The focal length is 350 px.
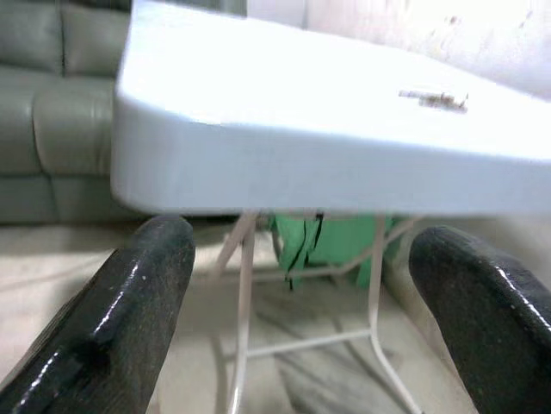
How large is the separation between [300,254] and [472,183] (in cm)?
86.1

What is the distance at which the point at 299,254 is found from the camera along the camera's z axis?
1039mm

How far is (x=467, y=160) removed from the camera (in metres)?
0.197

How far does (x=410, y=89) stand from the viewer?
365mm

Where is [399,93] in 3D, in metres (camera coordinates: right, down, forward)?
(0.109, -0.104, 0.314)

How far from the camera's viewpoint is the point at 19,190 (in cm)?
91.4

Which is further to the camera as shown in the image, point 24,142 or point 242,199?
point 24,142

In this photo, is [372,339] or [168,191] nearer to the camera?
[168,191]

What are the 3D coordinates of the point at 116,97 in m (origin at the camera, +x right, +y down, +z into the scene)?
(-0.070, -0.047, 0.149)

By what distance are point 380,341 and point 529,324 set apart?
3.378 feet

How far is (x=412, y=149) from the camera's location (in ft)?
0.603

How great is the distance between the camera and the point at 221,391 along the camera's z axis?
31.32 inches

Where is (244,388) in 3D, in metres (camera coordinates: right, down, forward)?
(-0.080, 0.417, 0.808)

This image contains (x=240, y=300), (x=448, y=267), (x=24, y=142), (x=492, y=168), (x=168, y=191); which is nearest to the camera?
(x=448, y=267)

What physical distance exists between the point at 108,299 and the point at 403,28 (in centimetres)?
133.1

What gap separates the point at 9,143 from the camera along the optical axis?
82.5cm

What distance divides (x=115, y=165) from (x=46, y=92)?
0.956 meters

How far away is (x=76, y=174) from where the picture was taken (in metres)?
0.928

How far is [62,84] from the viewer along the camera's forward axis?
3.302ft

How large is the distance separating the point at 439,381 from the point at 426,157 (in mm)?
953

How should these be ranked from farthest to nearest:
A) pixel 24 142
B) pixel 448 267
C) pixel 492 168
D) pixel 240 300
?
pixel 24 142, pixel 240 300, pixel 492 168, pixel 448 267

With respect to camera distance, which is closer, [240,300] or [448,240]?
[448,240]

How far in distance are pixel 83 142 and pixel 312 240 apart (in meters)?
0.662
